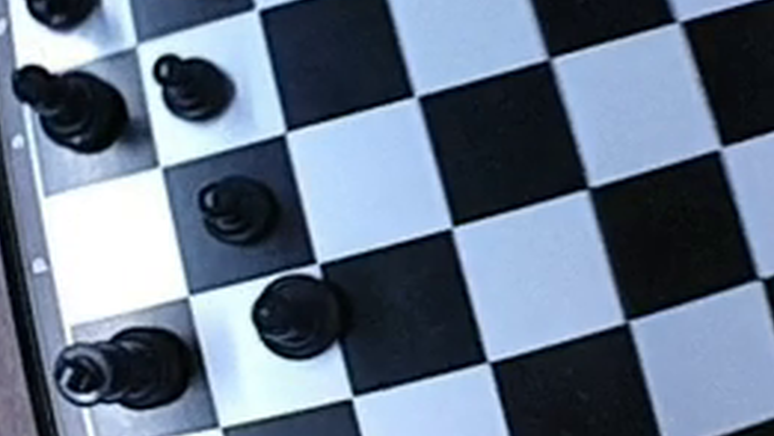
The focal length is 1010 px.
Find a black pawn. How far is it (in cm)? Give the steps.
Location: (295, 312)
Edges: (253, 317), (345, 317)
Span in pixels = 345 - 253 = 92 px
Physical span ≈ 2.0 cm
Distance from the camera = focal length · physical span / span in pixels = 1010 · 2.0 / 92 = 22.0 cm
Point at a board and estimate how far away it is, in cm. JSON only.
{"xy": [559, 84], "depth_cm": 23.1}
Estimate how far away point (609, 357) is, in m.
0.214
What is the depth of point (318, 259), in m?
0.227
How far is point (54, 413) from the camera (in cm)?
22.5
